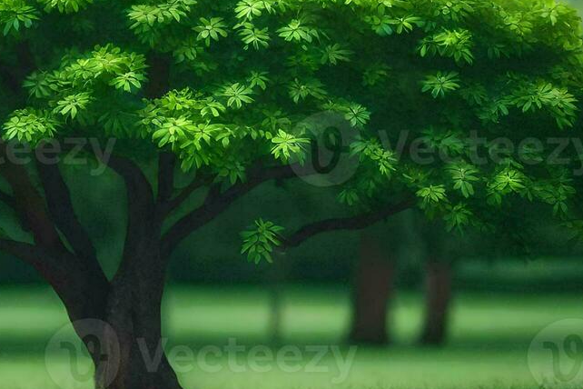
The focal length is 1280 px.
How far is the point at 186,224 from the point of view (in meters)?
18.2

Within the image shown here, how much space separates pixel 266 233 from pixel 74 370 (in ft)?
41.2

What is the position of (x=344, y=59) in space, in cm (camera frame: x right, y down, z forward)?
(65, -168, 1603)

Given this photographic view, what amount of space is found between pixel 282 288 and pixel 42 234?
3508 centimetres

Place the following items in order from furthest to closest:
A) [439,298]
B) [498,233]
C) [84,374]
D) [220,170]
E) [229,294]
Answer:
[229,294]
[439,298]
[84,374]
[498,233]
[220,170]

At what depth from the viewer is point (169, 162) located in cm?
1804

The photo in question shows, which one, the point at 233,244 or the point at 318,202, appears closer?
the point at 318,202

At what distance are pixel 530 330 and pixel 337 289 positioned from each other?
17.6m

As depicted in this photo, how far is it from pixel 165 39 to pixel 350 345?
76.6 ft

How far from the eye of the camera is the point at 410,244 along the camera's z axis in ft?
120

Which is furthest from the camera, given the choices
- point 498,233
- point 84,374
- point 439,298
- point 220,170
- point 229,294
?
point 229,294

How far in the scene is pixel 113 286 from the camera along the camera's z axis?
59.3 feet

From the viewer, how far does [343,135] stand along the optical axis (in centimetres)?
1600

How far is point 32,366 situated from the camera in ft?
98.7

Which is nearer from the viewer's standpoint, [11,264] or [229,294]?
[11,264]

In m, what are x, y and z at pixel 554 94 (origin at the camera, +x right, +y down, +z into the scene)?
(3.24, -1.24, 16.29)

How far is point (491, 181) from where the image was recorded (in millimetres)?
16118

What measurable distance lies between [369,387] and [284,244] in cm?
692

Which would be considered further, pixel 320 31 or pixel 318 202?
pixel 318 202

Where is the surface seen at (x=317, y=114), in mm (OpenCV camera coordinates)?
(310, -971, 15712)

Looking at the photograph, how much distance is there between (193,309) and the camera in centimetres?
5689

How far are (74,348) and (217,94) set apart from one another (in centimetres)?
1926

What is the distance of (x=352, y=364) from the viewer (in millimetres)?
30782
